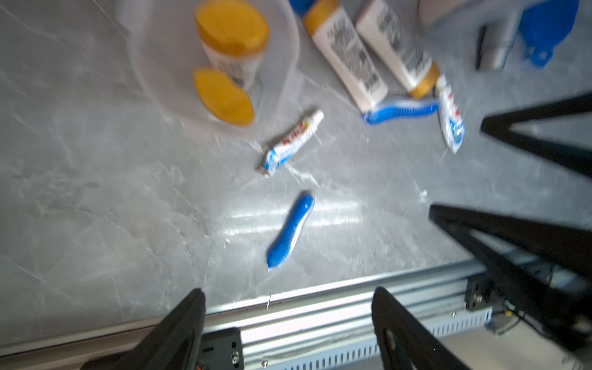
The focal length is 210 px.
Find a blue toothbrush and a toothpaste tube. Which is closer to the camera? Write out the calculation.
Blue toothbrush: at (280, 251), depth ≈ 27.1 cm
Toothpaste tube: at (290, 144), depth ≈ 24.0 cm
Depths: 24.0 < 27.1
Answer: toothpaste tube
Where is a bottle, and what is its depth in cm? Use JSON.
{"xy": [401, 53], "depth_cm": 23.7}
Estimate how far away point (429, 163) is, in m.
0.308
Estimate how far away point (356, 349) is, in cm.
35.7
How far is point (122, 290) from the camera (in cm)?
25.3
